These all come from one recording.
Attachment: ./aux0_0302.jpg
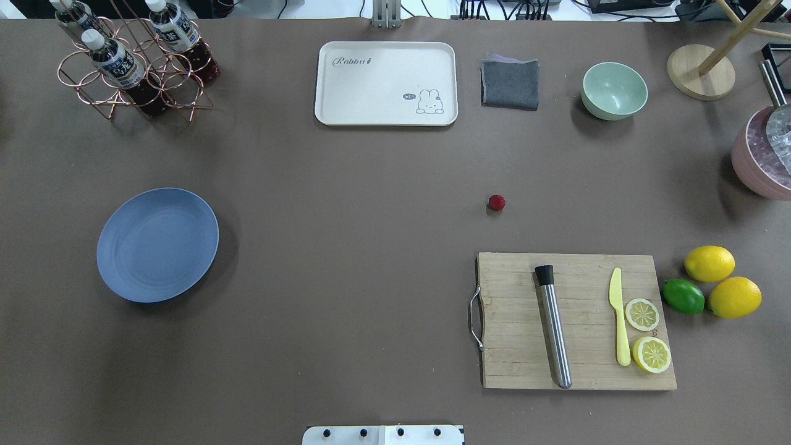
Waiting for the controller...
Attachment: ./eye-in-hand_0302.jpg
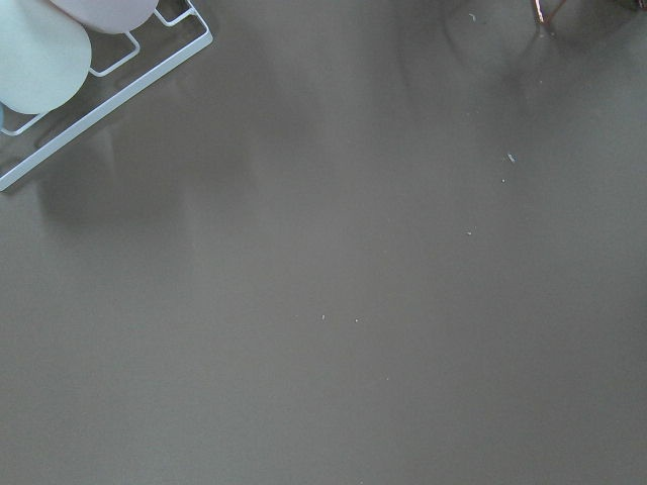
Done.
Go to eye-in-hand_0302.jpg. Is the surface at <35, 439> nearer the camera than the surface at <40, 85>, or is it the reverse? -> surface at <40, 85>
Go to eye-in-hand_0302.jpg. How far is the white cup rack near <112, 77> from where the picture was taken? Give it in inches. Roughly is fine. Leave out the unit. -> 16
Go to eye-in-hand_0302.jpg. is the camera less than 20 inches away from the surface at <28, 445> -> Yes
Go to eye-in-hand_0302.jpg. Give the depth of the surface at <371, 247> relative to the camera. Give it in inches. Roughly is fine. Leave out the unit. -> 15
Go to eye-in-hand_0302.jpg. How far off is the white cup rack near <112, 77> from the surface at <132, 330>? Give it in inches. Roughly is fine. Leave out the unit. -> 9
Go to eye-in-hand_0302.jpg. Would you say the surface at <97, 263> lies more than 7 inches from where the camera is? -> Yes
